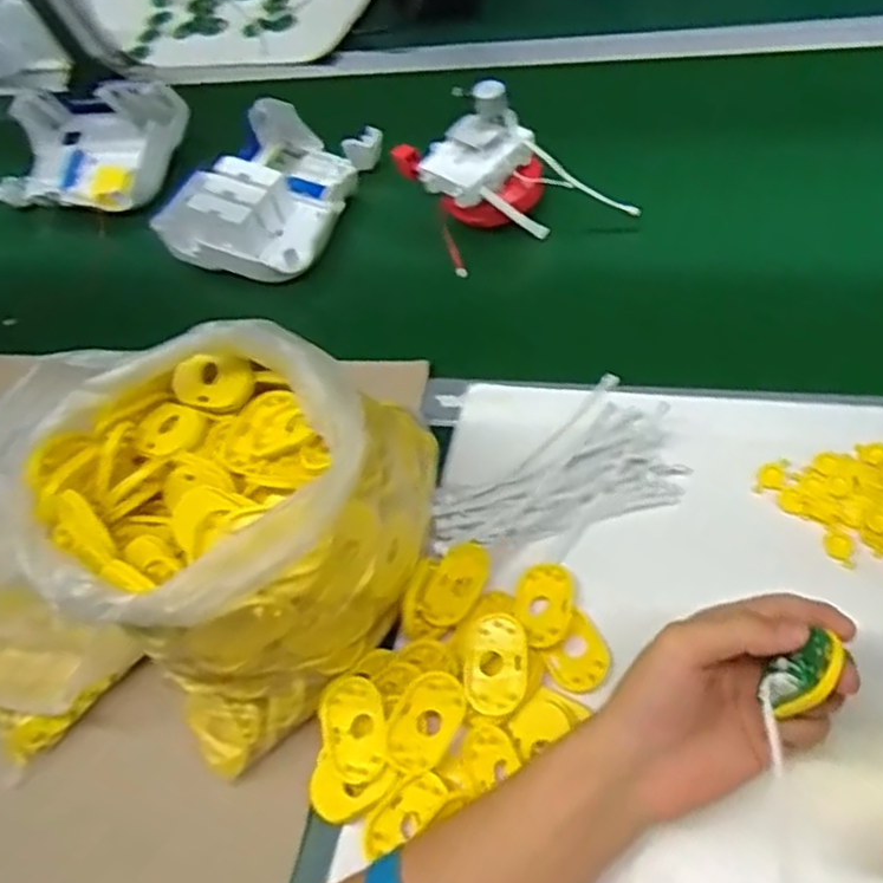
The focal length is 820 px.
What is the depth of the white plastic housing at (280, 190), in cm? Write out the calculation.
Edge pixels: (292, 105), (196, 266)
Real size ≈ 18.0 cm
Apparent size = √((292 - 196)² + (266 - 105)²) = 187 px
Depth = focal length × real size / apparent size = 820 × 18.0 / 187 = 78.9 cm
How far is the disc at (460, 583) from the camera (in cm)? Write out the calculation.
Edge pixels: (486, 550), (428, 622)
Real size ≈ 5.9 cm
Apparent size = √((486 - 428)² + (622 - 550)²) = 92 px
Depth = focal length × real size / apparent size = 820 × 5.9 / 92 = 52.6 cm
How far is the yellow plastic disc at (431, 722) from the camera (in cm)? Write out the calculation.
Edge pixels: (454, 676), (405, 770)
Real size ≈ 6.1 cm
Apparent size = √((454 - 405)² + (770 - 676)²) = 106 px
Depth = focal length × real size / apparent size = 820 × 6.1 / 106 = 47.2 cm
